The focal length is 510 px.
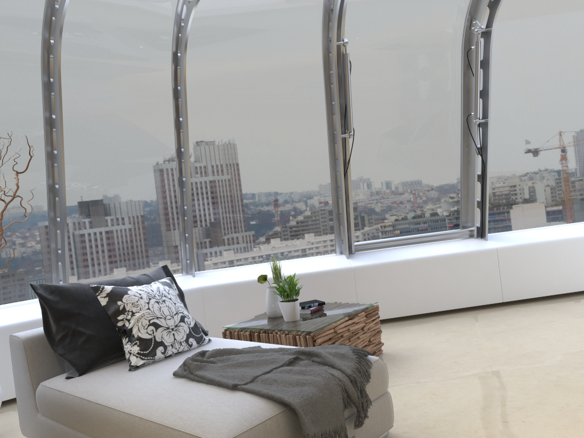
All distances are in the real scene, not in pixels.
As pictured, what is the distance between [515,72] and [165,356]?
456cm

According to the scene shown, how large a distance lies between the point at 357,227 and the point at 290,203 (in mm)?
809

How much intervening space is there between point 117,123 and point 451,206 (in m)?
3.63

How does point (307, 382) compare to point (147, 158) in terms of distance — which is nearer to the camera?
point (307, 382)

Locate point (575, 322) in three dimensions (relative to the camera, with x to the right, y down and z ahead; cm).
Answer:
(247, 90, 441)

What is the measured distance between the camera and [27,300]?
15.0 feet

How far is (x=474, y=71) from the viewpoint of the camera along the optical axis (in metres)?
5.02

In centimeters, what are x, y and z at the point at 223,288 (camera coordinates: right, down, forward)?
(-68, 69, 504)

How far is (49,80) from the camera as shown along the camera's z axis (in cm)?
424

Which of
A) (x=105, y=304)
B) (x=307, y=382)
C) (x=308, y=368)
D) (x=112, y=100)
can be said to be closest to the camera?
(x=307, y=382)

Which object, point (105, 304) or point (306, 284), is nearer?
point (105, 304)

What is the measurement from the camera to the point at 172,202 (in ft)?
17.1

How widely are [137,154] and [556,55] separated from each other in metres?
4.46

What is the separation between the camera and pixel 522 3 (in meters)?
5.03

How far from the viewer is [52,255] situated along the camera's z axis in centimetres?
458

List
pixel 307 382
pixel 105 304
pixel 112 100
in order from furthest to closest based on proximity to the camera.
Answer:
pixel 112 100
pixel 105 304
pixel 307 382

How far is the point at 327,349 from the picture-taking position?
2.68m

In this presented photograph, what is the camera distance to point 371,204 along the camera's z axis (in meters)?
5.56

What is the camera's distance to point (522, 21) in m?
5.16

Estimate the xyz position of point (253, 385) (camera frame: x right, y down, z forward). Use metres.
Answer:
(-0.18, 0.77, 2.33)

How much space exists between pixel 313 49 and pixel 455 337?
3.03m

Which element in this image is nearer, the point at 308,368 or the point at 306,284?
the point at 308,368

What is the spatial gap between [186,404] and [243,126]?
135 inches
